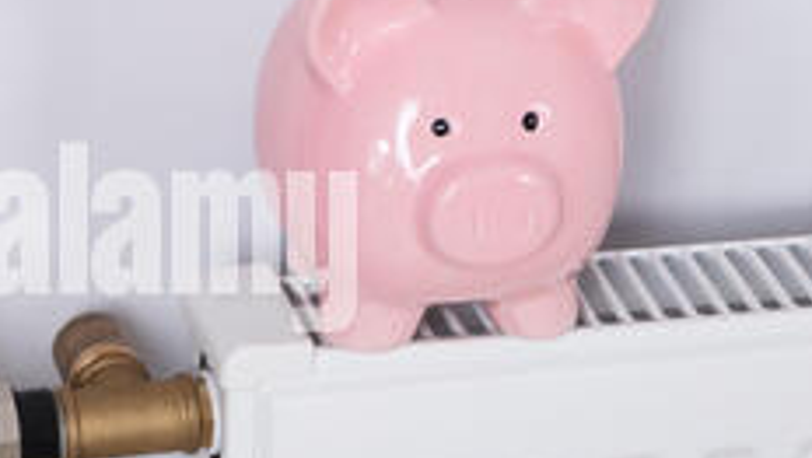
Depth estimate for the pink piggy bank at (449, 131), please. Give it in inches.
About 36.5 in
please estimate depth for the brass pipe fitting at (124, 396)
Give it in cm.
About 100.4 cm
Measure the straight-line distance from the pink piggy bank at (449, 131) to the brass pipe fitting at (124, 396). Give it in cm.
About 14.8 cm
